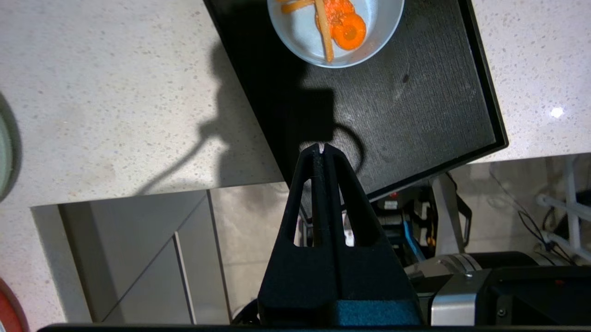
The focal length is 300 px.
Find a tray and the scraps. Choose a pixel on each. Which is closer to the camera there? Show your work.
Tray: at (415, 106), depth: about 33.2 cm
Scraps: at (339, 25), depth: about 29.8 cm
Depths: 29.8 < 33.2
Closer: scraps
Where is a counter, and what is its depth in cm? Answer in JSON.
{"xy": [116, 92], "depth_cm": 32.1}
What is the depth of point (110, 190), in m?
0.348
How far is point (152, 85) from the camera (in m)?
0.320
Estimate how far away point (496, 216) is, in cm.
126.1
